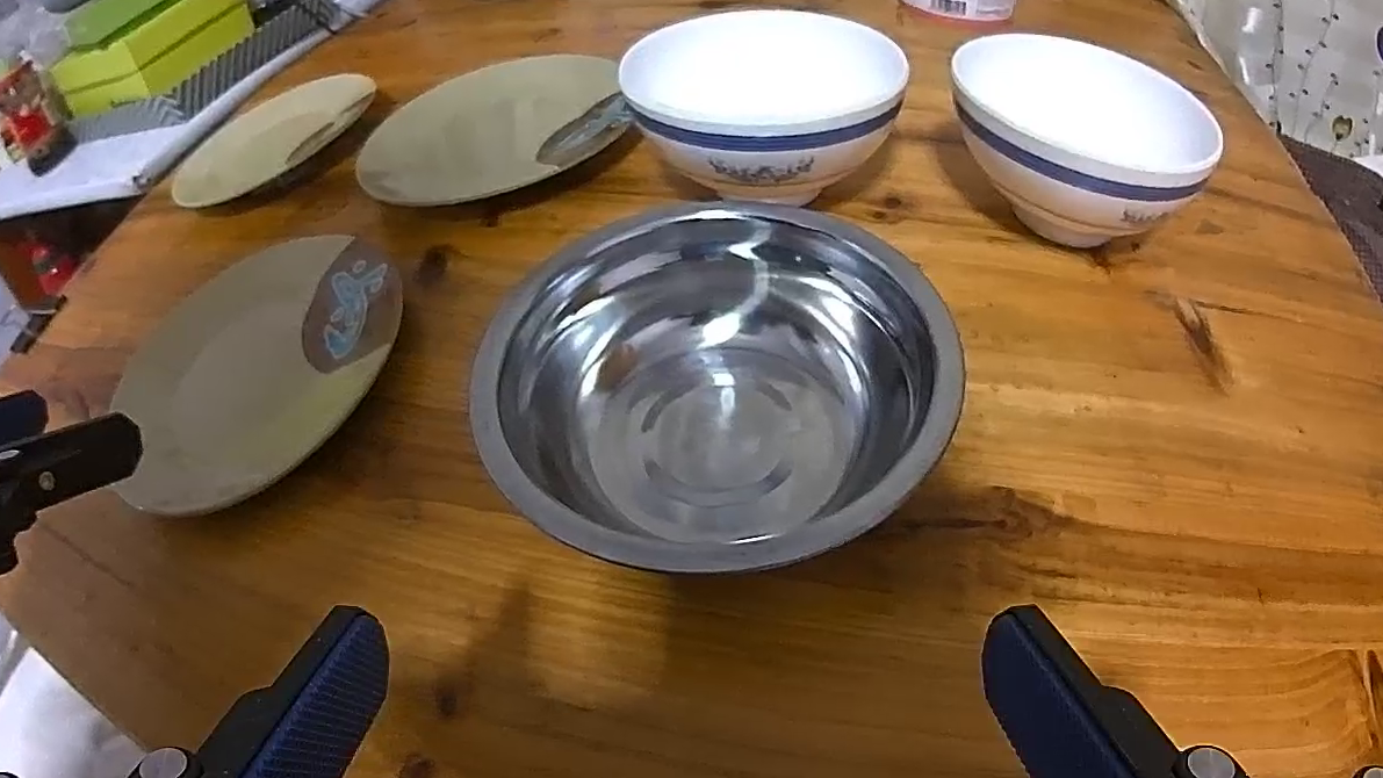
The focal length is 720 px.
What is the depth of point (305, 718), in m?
0.076
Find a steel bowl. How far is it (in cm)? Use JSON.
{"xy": [718, 384], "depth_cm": 21.9}
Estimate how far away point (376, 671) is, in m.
0.098
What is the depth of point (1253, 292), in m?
0.225
